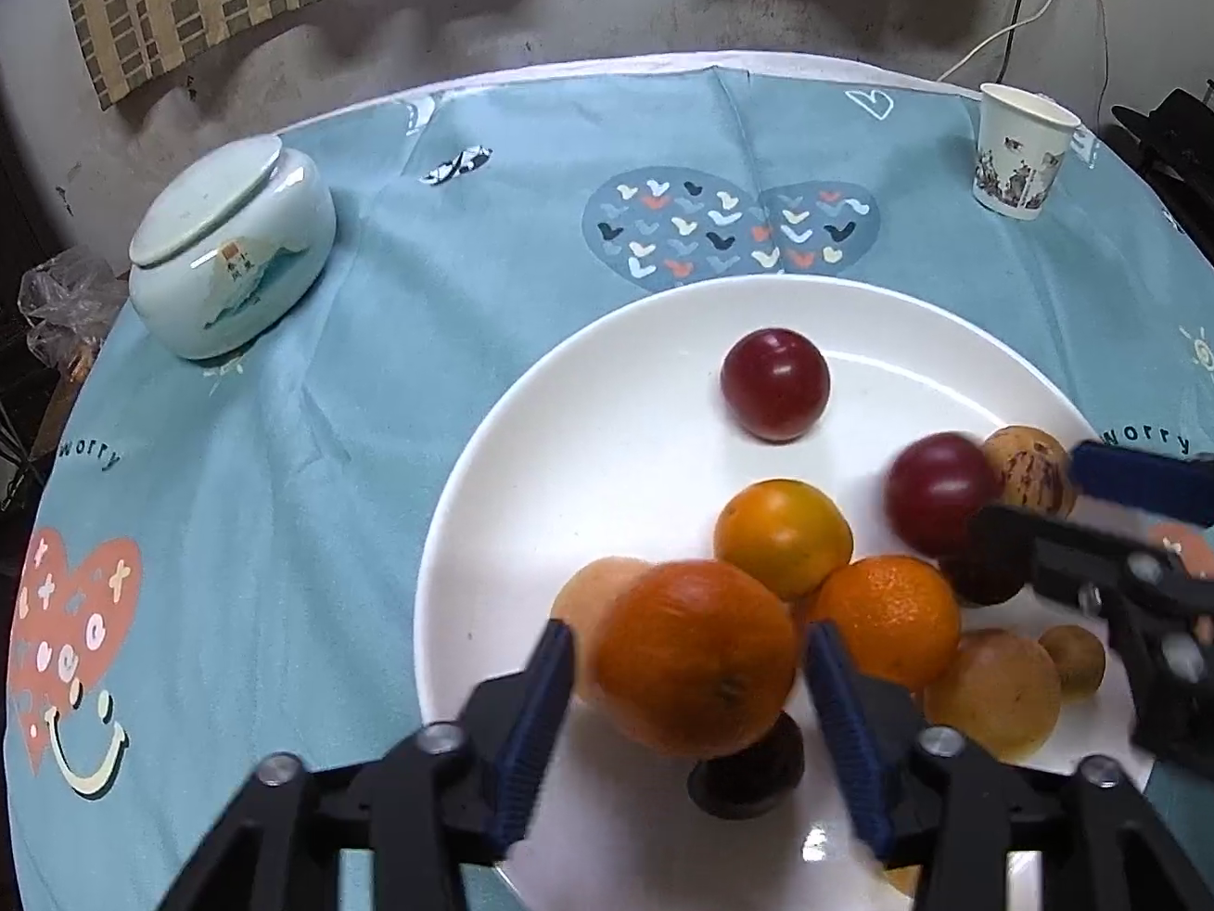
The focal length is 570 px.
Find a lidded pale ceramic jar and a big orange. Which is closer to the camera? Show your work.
Lidded pale ceramic jar: at (230, 253), depth ≈ 19.0 cm
Big orange: at (696, 657), depth ≈ 9.9 cm
Depths: 9.9 < 19.0
Answer: big orange
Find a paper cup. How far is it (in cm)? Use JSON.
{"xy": [1022, 151], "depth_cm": 26.7}
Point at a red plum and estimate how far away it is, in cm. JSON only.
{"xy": [938, 495], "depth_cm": 14.8}
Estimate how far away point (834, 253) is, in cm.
27.3
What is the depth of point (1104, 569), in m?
0.091
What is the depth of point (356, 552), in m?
0.183
